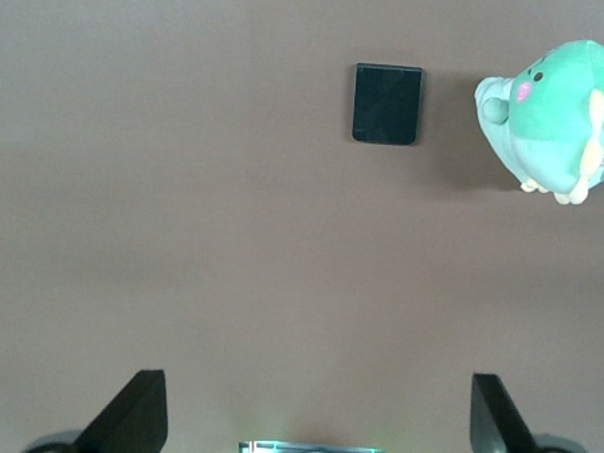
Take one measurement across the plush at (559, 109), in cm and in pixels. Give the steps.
True span ≈ 11.4 cm
Endpoints: (538, 59), (594, 187)
Span in the image = √((594 - 538)² + (187 - 59)²) = 140 px
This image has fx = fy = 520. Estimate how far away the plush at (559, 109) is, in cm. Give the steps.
Depth = focal length · true span / span in the image = 520 · 11.4 / 140 = 42.3 cm
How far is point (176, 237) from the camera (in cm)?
62.9
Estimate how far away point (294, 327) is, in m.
0.656
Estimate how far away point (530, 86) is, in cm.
41.8
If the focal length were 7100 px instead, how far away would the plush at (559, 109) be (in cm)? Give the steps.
Depth = focal length · true span / span in the image = 7100 · 11.4 / 140 = 578.1 cm
